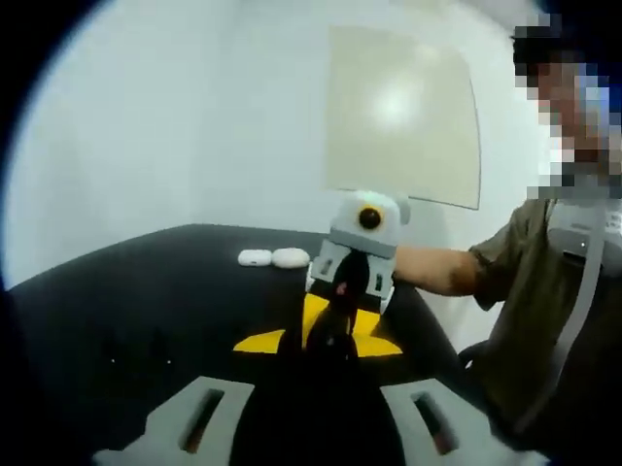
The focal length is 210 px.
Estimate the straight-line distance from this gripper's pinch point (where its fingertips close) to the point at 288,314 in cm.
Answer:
8.8

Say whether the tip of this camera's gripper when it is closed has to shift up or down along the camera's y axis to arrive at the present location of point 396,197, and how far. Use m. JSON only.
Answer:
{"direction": "up", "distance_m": 0.097}

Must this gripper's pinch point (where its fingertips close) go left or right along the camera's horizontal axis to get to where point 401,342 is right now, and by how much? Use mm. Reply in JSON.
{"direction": "right", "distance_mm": 79}

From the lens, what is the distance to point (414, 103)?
0.557m

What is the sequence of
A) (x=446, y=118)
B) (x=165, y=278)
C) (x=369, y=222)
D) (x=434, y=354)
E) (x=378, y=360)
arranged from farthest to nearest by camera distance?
(x=446, y=118) > (x=165, y=278) > (x=369, y=222) > (x=434, y=354) > (x=378, y=360)

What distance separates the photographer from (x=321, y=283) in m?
0.186

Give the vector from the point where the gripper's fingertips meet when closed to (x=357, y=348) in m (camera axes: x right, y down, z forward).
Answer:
(0.021, 0.001, -0.037)

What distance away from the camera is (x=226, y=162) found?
2.153ft

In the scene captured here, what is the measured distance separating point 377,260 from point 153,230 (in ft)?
2.215

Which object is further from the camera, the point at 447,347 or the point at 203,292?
the point at 203,292

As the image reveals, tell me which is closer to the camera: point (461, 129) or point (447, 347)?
point (447, 347)

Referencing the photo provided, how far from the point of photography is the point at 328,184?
2.143 ft

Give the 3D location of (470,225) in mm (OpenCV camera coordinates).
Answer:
(591, -53, 640)

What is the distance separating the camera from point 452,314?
0.694 m

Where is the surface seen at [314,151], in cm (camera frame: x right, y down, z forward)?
(-1.4, -28.6, 63.1)

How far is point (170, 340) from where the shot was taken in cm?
12.7

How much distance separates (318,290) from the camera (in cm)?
17.9

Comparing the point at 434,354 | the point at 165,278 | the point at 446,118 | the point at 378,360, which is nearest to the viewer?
the point at 378,360

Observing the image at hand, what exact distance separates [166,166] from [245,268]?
531 mm

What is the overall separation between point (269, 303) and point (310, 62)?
79.2cm

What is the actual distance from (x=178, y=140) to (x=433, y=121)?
911mm

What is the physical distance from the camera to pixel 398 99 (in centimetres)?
56.0

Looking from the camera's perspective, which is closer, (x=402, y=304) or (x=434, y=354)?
(x=434, y=354)

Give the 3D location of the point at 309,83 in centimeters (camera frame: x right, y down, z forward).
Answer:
(-3.2, -55.0, 57.1)

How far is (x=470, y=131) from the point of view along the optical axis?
1.814 feet

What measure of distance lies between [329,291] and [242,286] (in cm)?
13.1

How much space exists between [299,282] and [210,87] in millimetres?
843
